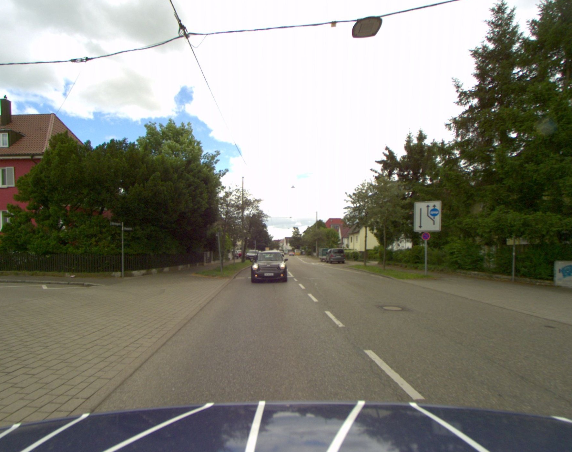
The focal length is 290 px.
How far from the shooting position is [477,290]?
1210 centimetres

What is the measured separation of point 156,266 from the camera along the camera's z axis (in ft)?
53.5

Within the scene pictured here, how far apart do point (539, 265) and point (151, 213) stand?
713 inches

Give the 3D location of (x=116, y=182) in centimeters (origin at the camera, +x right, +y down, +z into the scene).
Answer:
(-780, -195, 1304)

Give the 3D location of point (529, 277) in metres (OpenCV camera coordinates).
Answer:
(11.08, 2.44, 14.34)

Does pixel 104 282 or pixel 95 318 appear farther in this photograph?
pixel 104 282

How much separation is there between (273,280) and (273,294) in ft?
14.5

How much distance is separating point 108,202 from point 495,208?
18583mm

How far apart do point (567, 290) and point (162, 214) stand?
18.5 meters

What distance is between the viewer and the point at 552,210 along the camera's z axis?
14.2 metres

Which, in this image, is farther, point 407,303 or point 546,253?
point 546,253

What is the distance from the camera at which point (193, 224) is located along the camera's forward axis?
18549 mm

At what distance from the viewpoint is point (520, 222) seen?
13.0 metres

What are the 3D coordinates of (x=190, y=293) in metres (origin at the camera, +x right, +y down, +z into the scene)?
(-3.75, 2.62, 10.84)

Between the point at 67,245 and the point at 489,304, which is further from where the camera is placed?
the point at 67,245

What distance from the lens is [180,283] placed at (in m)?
13.4

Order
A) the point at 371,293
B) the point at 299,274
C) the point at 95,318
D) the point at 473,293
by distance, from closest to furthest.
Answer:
the point at 95,318
the point at 371,293
the point at 473,293
the point at 299,274

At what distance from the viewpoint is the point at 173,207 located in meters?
15.4

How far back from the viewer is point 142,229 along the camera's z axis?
588 inches

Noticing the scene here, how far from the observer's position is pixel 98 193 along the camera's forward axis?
42.4ft

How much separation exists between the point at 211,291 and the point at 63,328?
624cm

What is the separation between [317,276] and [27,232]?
14.8 metres

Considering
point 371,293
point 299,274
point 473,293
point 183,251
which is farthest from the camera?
point 183,251
